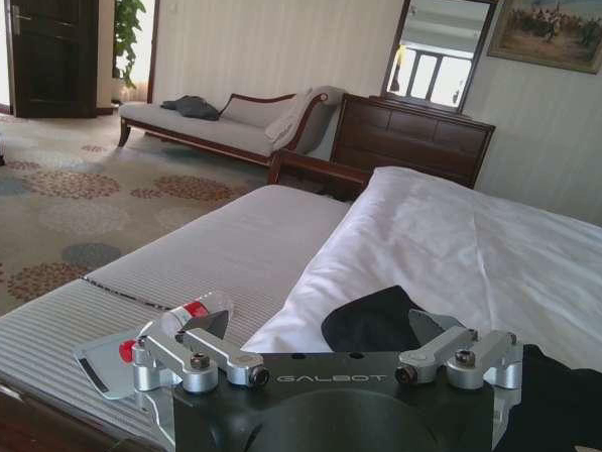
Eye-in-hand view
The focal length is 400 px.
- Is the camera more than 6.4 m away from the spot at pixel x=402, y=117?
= No.
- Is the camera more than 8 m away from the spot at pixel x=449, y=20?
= No.
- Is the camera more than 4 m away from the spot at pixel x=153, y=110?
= No.
